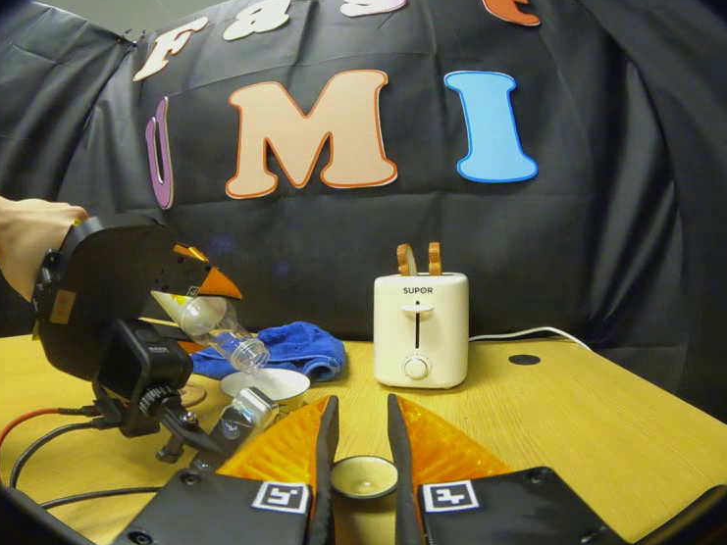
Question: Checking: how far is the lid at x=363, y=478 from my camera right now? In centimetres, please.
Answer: About 9.2 centimetres

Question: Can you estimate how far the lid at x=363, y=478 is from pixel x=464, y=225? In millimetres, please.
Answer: About 558 millimetres

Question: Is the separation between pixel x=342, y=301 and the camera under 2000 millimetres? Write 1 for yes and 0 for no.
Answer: 1

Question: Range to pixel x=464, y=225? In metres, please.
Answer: About 0.579 metres

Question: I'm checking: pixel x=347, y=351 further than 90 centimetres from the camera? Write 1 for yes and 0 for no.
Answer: 0

